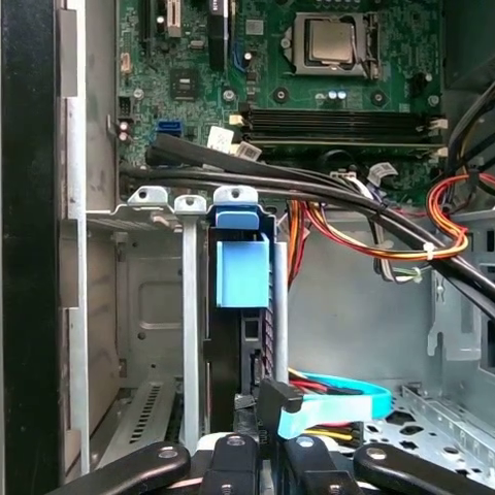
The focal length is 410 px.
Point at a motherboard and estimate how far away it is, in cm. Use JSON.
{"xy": [307, 77], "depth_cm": 30.3}
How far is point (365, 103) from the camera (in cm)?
30.6
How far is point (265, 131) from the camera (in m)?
0.295
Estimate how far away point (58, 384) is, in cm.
14.0
